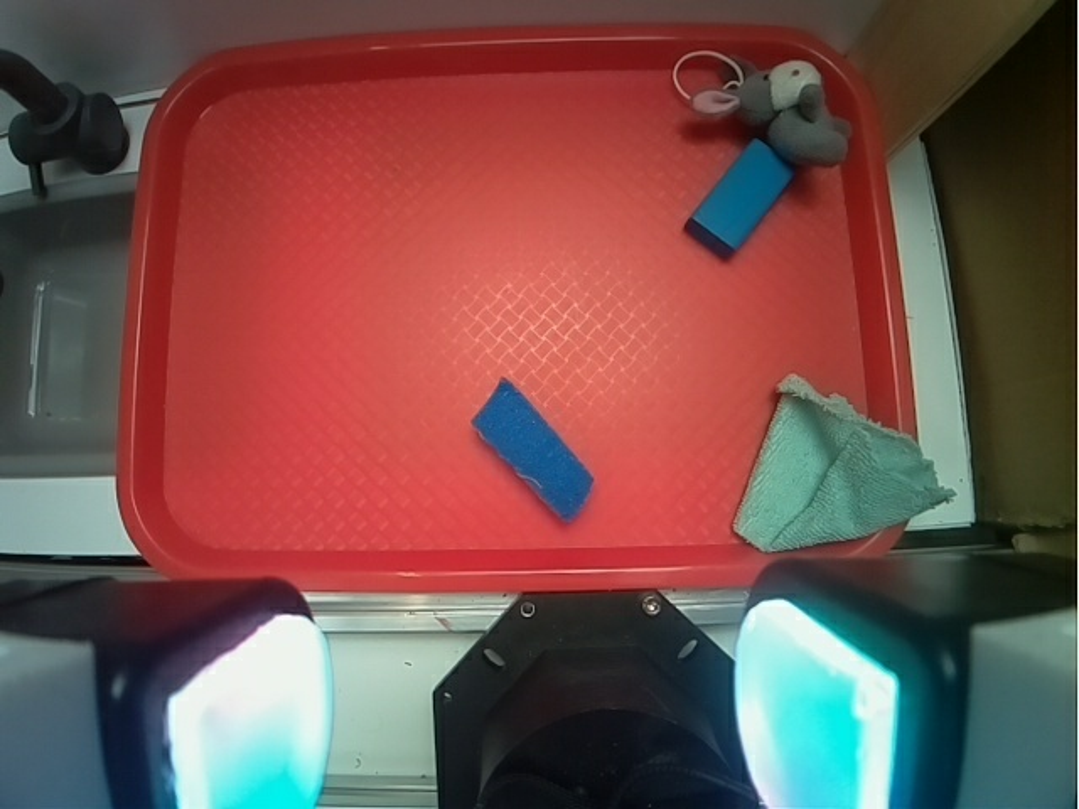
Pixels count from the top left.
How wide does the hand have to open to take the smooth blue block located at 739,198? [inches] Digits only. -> 1.3
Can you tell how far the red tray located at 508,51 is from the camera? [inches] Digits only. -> 12.5
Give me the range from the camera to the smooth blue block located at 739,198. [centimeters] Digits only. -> 31.0
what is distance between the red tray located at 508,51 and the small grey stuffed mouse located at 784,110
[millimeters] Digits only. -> 163
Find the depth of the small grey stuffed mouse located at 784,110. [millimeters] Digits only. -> 301
